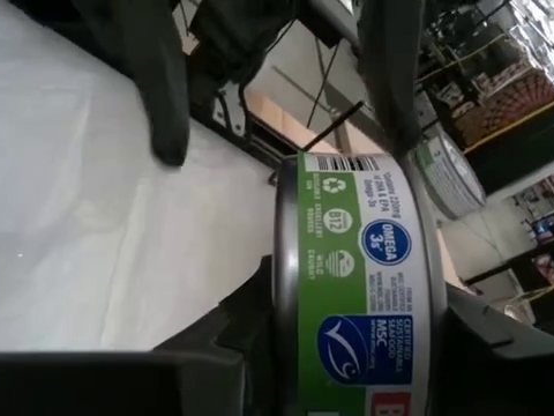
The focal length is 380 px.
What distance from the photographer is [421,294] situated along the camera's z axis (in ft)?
0.232

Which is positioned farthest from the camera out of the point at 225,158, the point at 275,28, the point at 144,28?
the point at 225,158

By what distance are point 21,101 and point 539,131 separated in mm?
5273

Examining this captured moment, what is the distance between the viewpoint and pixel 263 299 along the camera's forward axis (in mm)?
80

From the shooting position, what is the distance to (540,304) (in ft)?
8.859

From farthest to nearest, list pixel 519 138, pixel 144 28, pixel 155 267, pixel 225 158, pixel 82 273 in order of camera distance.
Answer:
pixel 519 138 → pixel 225 158 → pixel 155 267 → pixel 82 273 → pixel 144 28

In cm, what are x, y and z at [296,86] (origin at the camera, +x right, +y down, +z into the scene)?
(14.8, -90.8, 276.7)

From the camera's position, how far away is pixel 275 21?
0.413 meters

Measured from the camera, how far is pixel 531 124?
4264 millimetres

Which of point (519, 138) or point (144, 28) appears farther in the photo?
point (519, 138)

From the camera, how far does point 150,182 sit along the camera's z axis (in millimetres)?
405

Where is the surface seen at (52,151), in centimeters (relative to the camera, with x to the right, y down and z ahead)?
(-19.9, -5.0, 34.6)

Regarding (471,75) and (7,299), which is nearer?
(7,299)

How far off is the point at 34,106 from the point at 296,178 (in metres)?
0.362

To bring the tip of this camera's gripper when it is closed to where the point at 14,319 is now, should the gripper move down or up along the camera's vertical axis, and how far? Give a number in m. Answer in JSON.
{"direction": "down", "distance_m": 0.057}

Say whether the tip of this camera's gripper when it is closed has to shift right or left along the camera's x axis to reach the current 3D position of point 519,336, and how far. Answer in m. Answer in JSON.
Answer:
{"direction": "right", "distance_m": 0.021}

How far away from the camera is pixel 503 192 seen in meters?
4.812

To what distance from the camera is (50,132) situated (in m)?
0.355

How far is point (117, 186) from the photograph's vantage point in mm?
375

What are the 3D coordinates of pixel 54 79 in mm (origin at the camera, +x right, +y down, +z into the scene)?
(-221, -129, 387)

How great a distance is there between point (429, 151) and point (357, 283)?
31.6cm

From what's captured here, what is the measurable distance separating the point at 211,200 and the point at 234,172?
0.074 m

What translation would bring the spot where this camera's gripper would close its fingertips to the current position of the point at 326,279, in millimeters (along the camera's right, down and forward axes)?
(-10, -5, -35)

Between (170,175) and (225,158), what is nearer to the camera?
(170,175)

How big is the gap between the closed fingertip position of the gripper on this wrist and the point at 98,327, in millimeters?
258

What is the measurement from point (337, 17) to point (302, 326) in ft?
2.777

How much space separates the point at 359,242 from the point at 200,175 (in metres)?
0.406
